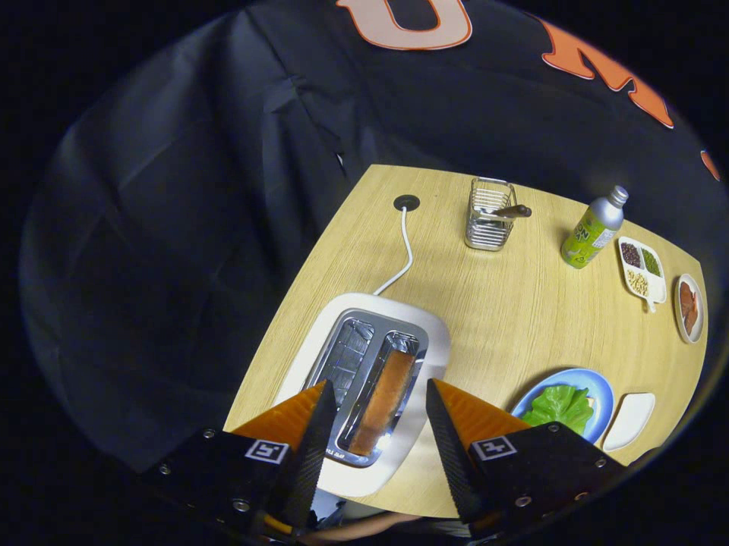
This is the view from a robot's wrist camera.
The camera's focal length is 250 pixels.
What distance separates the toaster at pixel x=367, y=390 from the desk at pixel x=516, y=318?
11.1in
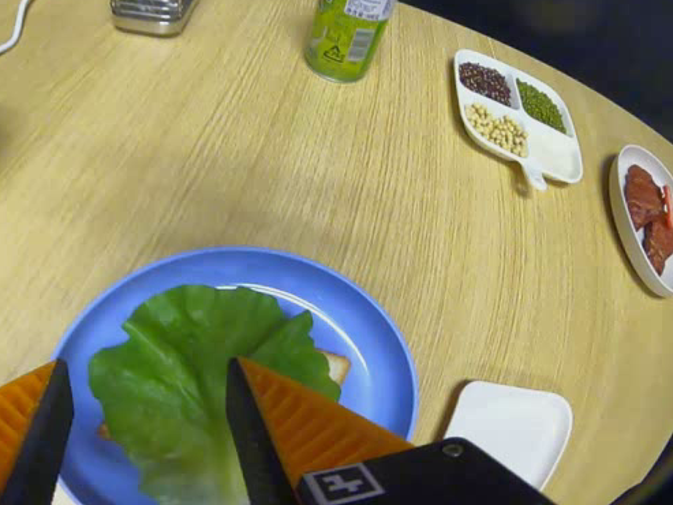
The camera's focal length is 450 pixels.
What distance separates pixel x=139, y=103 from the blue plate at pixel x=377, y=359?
11.6in
